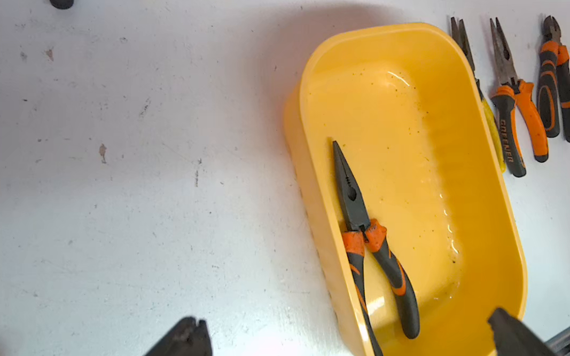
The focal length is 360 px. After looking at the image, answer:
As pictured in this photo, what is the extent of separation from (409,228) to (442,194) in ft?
0.157

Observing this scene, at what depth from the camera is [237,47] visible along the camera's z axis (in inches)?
10.70

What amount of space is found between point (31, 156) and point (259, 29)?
6.40 inches

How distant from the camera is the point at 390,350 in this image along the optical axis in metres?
0.291

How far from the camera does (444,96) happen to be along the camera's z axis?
0.292 metres

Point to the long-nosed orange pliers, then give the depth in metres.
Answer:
(379,236), 0.281 metres

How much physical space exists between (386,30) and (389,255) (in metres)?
0.164

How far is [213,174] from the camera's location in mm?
263

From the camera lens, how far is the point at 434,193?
0.322 metres

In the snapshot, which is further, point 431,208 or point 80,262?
point 431,208

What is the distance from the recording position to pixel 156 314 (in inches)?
9.76

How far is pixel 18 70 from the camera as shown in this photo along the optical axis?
23.0cm

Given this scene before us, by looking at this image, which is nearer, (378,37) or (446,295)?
(378,37)

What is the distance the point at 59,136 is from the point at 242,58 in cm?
12.2

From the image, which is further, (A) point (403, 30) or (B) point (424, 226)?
(B) point (424, 226)

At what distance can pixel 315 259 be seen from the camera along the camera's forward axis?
0.928ft

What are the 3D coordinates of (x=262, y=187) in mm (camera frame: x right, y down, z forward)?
(-15, 5, 273)

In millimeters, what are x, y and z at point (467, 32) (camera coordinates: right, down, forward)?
(201, -151, 357)
